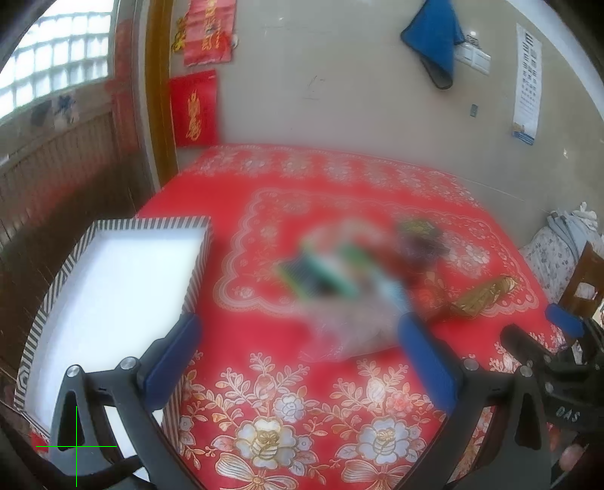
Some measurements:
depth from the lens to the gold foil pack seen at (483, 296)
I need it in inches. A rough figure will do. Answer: 9 inches.
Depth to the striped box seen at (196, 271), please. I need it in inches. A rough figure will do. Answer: 9 inches.
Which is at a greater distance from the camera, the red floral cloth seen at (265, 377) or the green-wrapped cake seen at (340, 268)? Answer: The green-wrapped cake.
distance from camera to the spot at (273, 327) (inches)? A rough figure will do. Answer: 9 inches.
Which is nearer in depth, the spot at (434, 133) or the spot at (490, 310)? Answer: The spot at (490, 310).
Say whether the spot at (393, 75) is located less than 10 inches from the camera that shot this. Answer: No.
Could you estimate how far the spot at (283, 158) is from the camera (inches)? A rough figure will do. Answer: 23 inches.
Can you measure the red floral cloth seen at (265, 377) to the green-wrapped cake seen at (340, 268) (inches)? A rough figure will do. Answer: 5 inches.
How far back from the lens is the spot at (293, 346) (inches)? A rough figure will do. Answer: 8 inches.
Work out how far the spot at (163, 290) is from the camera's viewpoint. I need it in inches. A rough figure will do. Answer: 9 inches.
